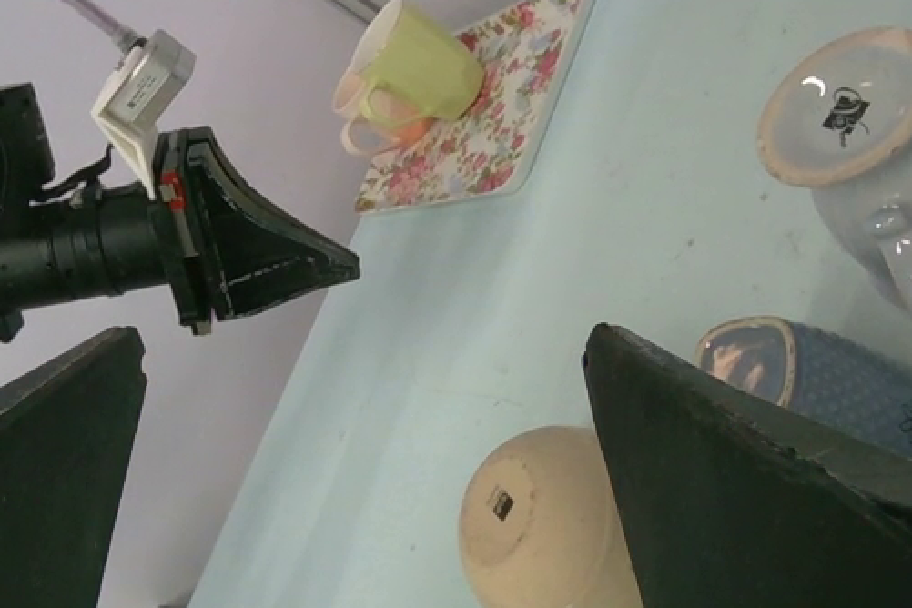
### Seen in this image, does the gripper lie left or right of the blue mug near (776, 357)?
left

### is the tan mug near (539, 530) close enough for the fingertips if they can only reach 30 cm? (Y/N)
Y

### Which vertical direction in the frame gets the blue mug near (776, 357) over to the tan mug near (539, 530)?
down

